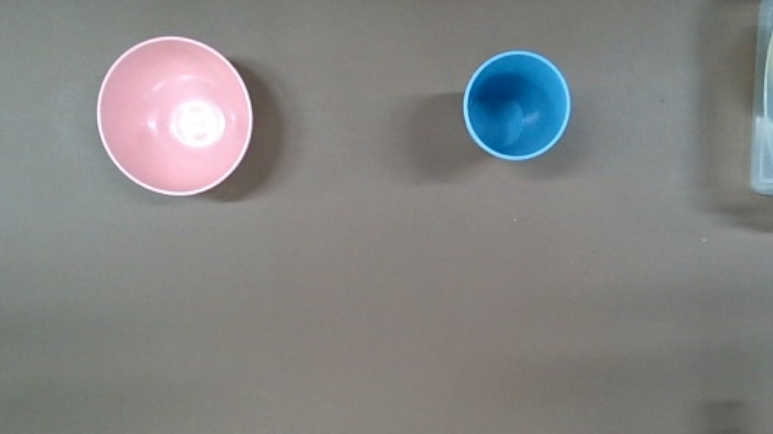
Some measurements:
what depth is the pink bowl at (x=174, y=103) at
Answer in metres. 0.528 m.
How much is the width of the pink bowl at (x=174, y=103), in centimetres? 13.2 cm.
